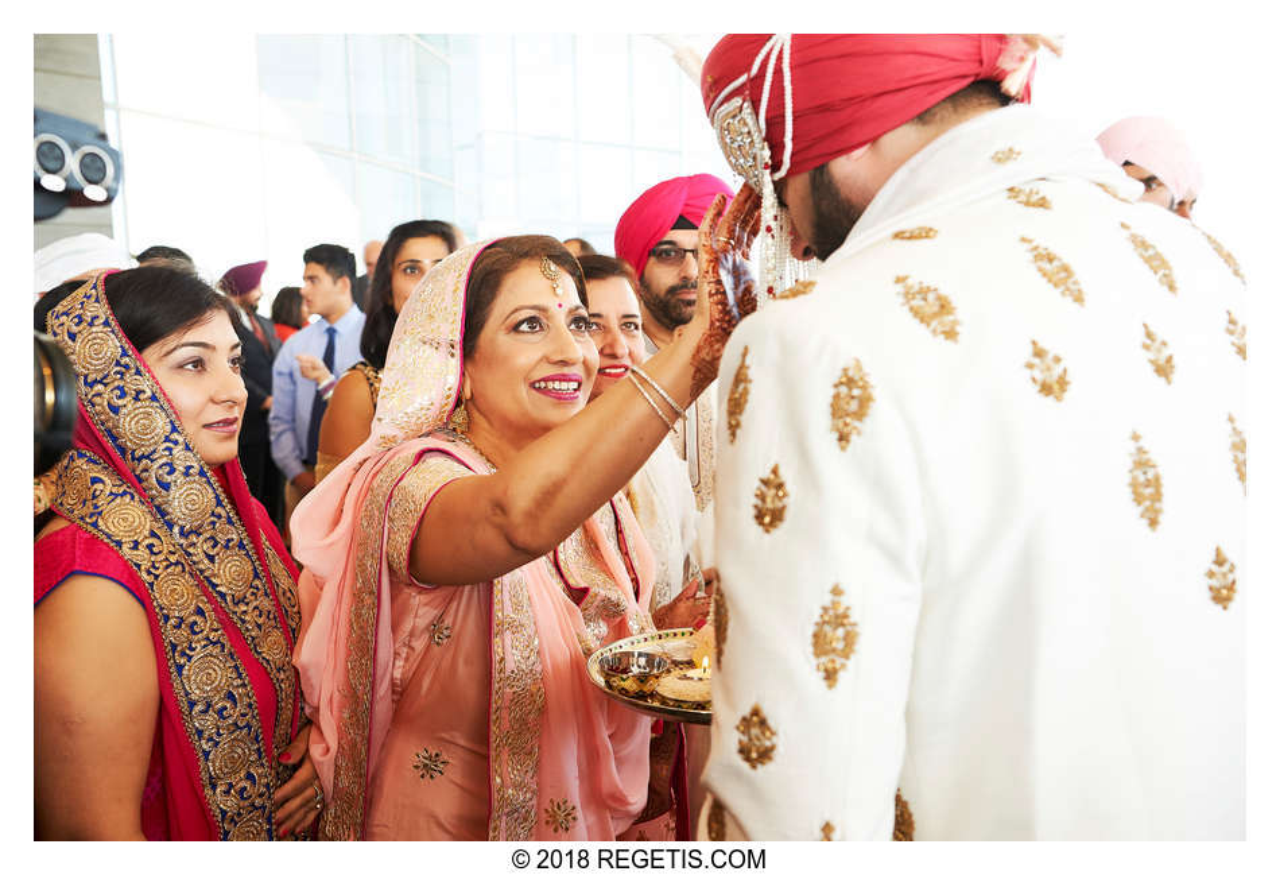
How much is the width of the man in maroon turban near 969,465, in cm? 40.8
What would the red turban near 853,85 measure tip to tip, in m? 0.281
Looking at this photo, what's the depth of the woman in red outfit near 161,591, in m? 1.290
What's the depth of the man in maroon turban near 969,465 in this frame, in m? 0.870
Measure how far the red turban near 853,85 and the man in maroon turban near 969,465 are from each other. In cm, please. 34.6
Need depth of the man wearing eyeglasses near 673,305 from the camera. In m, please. 2.318
